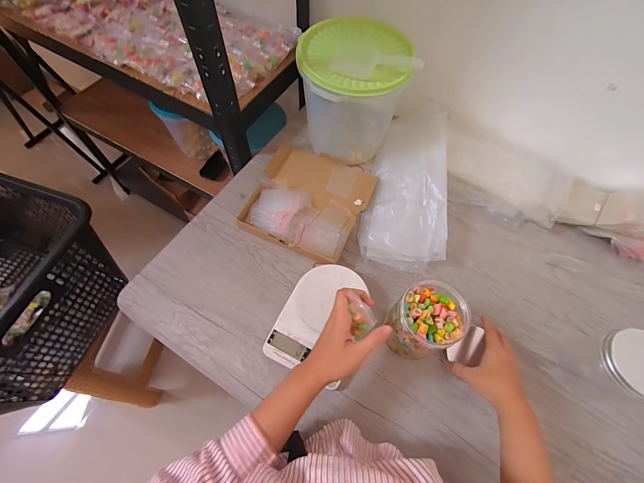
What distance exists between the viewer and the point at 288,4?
0.791 metres

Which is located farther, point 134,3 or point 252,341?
point 134,3

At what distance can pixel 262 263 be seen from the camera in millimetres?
557

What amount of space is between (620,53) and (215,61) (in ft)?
2.380

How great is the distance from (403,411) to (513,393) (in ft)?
0.502

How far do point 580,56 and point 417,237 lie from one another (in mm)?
473

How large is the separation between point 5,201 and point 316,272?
37.81 inches

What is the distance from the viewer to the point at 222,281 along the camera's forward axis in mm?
540

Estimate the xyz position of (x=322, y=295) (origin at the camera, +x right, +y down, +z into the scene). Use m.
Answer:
(0.000, 0.088, 0.495)

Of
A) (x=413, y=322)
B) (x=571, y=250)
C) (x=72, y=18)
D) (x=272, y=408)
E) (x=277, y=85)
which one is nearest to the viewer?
(x=272, y=408)

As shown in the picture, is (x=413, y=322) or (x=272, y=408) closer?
(x=272, y=408)

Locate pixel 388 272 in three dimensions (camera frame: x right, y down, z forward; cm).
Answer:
(12.2, 5.8, 55.9)

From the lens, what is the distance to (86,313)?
2.198ft

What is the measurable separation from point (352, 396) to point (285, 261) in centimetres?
24.9

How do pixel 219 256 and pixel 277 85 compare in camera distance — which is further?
pixel 277 85

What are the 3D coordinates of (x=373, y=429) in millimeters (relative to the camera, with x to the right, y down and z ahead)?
(74, 272, 440)

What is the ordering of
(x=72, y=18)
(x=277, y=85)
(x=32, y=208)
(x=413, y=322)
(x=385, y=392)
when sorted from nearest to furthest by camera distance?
1. (x=413, y=322)
2. (x=385, y=392)
3. (x=277, y=85)
4. (x=72, y=18)
5. (x=32, y=208)

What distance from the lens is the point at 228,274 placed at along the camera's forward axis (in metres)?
0.546

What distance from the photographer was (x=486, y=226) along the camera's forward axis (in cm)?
61.8

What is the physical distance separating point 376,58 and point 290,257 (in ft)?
1.202

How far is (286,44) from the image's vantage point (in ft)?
2.270

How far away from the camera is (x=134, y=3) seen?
0.777 meters

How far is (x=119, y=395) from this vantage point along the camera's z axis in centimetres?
100.8
